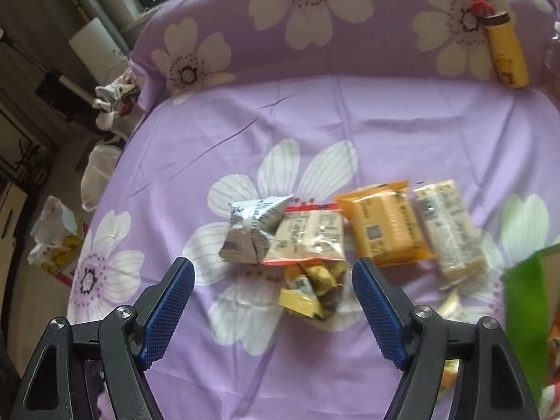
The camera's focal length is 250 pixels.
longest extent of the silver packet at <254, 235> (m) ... 0.08
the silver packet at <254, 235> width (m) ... 0.05
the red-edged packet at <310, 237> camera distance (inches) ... 9
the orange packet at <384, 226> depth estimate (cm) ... 22
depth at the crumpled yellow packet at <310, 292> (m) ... 0.20
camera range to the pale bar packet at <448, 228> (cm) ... 21
